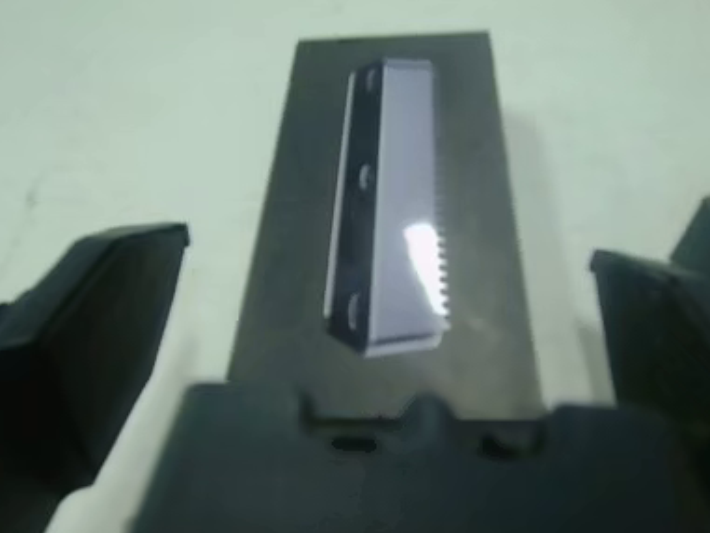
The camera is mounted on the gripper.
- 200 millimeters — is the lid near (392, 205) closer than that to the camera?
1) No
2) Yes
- 2
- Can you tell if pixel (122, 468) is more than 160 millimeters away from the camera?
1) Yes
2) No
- 2
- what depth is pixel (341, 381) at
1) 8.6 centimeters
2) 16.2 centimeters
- 1
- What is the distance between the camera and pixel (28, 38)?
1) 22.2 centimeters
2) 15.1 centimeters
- 1
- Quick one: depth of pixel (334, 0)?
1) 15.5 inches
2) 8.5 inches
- 2
